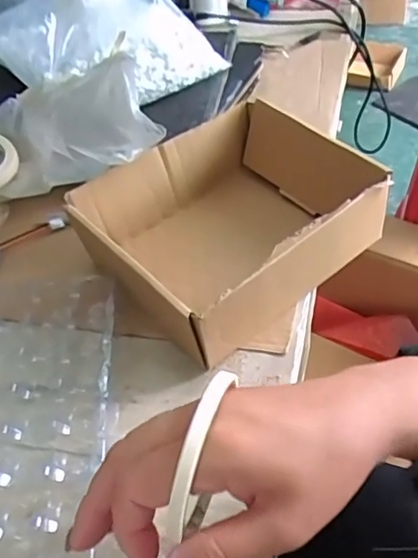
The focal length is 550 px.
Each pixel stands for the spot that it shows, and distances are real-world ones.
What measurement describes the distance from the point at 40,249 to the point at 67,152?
11.0cm

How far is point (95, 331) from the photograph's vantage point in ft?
1.51

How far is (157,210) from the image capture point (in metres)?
0.54

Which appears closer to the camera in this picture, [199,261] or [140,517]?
[140,517]

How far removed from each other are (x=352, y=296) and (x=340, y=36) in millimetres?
504

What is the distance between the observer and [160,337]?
0.45m

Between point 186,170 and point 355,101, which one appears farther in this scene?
point 355,101

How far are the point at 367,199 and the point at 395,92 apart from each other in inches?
65.15

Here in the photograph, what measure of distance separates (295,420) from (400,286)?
861 mm

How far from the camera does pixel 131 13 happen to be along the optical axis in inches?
23.50

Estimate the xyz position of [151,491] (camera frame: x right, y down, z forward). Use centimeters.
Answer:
(-2.3, 8.8, 22.3)

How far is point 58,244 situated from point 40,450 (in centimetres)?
21.1

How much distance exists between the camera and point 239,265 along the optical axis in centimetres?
50.2

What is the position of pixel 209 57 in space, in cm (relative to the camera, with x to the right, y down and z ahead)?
(0.4, -23.4, 60.9)

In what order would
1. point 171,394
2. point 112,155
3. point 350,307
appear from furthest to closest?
point 350,307
point 112,155
point 171,394

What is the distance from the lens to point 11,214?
0.56 meters

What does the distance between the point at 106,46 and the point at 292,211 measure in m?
0.26

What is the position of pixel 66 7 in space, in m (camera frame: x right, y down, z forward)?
(-0.137, -0.265, 0.581)

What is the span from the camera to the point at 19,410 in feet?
1.34

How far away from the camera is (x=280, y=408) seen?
233 mm

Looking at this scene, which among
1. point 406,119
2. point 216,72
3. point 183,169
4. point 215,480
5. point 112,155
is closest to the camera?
point 215,480

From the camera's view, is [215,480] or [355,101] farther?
[355,101]

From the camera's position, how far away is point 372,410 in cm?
23.7
